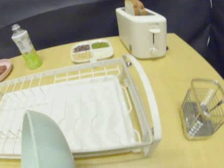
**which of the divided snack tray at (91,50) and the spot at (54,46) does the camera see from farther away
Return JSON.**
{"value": "spot at (54,46)"}

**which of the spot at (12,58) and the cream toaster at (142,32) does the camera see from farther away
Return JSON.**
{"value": "spot at (12,58)"}

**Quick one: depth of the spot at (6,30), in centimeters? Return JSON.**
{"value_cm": 62.6}

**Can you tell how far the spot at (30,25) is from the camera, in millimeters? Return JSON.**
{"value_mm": 655}

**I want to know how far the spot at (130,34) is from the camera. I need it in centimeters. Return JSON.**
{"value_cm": 50.7}

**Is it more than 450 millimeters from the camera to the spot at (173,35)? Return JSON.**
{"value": true}

